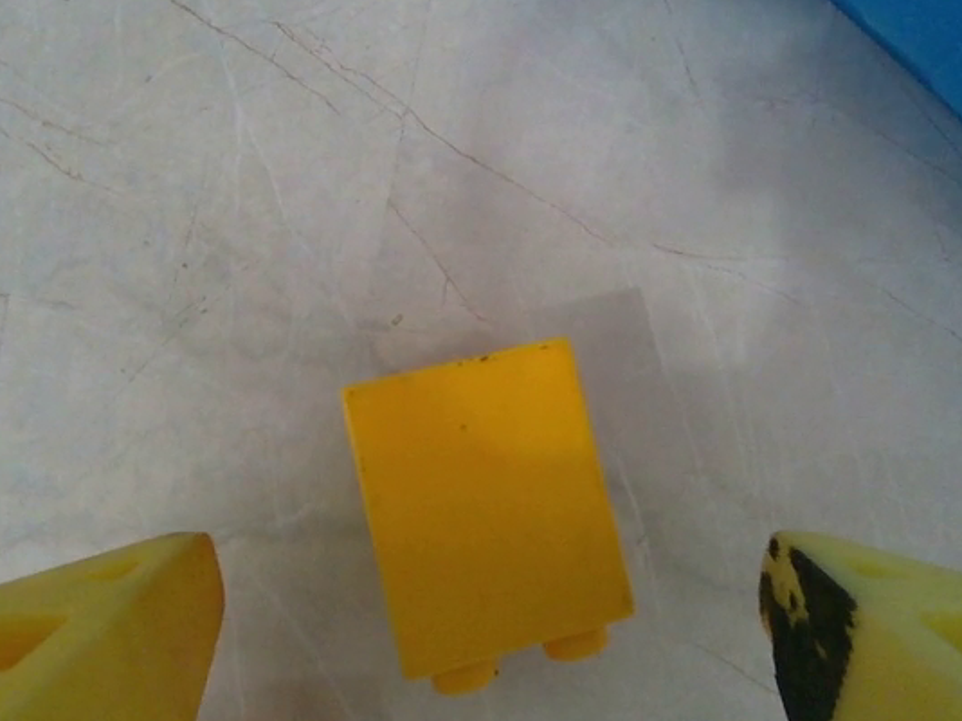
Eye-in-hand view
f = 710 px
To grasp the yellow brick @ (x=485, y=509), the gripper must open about 3.1 centimeters.
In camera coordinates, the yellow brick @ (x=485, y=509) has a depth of 9.2 centimeters.
